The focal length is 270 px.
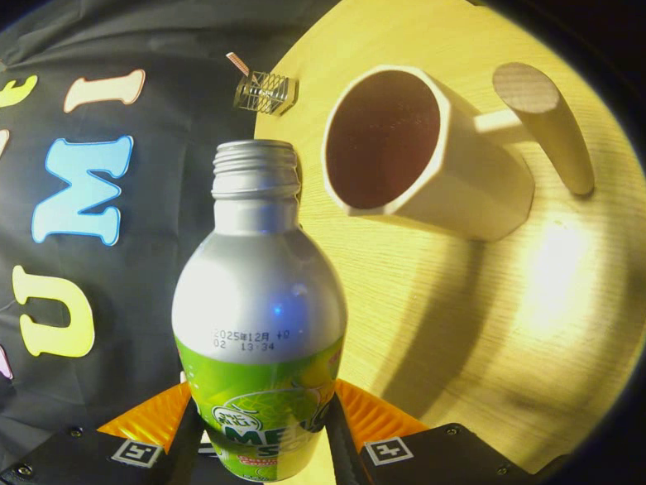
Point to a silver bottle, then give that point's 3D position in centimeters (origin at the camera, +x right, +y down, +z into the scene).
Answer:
(258,297), at (-1.8, 1.8, 7.3)

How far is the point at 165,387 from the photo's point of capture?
0.614 m

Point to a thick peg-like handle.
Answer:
[543, 122]

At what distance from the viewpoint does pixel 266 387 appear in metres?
0.074

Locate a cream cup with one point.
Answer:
(431, 155)

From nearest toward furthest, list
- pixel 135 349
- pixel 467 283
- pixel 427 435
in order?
pixel 427 435, pixel 467 283, pixel 135 349

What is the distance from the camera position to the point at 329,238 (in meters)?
0.365

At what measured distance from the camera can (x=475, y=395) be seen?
0.506ft

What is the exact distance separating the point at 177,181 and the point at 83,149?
1.113 ft

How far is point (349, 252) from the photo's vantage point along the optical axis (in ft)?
1.062

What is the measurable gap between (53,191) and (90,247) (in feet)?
0.819

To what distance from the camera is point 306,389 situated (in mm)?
82

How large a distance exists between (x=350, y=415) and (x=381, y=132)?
0.184 m

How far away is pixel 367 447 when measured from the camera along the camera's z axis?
0.064 meters

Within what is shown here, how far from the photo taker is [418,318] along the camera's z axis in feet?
0.739

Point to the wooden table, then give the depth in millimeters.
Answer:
(472, 338), 174 millimeters

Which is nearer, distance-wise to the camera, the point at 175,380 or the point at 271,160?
the point at 271,160

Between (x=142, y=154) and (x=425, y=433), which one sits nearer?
(x=425, y=433)

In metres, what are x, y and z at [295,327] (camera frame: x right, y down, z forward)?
(-0.007, 0.028, 0.075)

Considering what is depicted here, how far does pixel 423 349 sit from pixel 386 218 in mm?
162

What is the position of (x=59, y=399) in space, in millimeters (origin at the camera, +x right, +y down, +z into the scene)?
(-856, 590, 416)
